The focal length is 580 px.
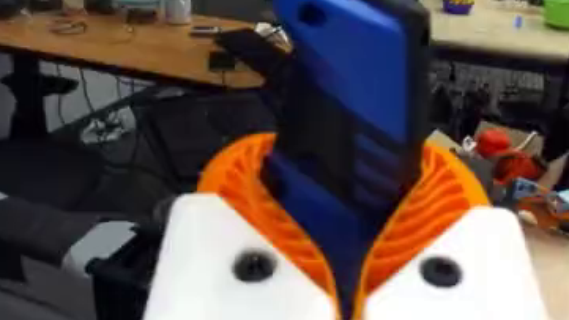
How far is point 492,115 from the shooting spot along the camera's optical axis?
2.638 m

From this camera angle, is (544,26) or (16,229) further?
(544,26)

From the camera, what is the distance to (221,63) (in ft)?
5.274

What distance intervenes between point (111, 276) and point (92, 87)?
105.16 inches

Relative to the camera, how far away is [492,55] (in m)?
1.967

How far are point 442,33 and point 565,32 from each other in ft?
1.741

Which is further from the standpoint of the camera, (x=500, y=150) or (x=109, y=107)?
(x=109, y=107)

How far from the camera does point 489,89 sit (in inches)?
117.82

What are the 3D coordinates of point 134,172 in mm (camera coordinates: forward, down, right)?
(2514, 48, -629)

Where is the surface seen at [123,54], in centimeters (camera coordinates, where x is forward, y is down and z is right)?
(167.2, -30.5, -45.9)

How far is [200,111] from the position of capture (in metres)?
1.106

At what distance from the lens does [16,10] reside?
1.993m

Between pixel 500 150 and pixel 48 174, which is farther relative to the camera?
pixel 48 174

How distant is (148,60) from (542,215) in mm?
1170

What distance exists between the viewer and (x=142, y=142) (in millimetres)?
2749

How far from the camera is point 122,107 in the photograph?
3017mm

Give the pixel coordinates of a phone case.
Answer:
[347,101]

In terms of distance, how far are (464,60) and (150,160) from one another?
142.0cm
